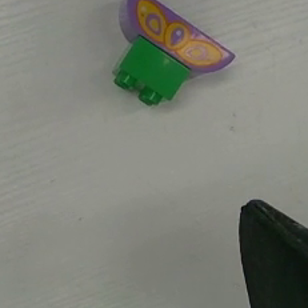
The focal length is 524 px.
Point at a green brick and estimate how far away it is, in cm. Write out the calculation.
Location: (149, 71)
Opposite edges: (124, 57), (177, 92)
Size in the image = √((177 - 124)² + (92 - 57)²) = 64 px
True size ≈ 3.2 cm
Depth = focal length · true size / size in the image = 524 · 3.2 / 64 = 26.2 cm
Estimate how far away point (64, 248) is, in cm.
29.1
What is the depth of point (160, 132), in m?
0.29
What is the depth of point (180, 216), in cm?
29.8
